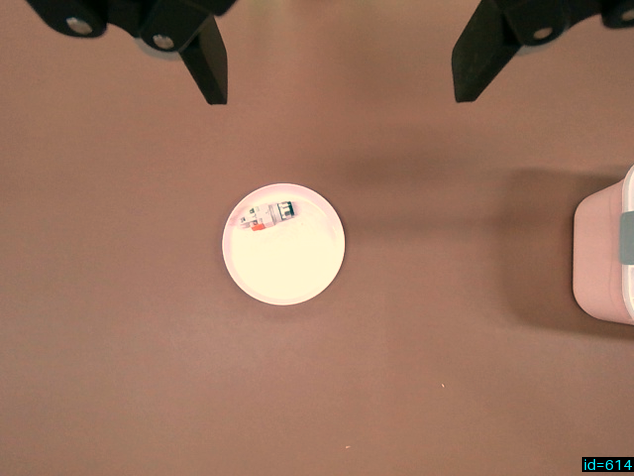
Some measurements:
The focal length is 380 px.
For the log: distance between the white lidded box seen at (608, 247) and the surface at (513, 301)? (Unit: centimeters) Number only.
15

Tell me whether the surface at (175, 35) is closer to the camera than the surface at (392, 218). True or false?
true

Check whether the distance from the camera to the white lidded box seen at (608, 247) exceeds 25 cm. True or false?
true

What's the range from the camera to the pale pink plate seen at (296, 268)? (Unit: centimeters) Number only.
58

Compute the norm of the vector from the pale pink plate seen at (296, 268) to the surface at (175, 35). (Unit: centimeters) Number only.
49

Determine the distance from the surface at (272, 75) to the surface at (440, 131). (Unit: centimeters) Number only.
29

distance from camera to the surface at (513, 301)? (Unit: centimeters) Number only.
59

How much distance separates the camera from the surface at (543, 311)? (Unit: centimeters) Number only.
59

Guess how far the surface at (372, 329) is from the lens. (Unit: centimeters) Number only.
58

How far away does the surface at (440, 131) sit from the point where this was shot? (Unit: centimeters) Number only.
63

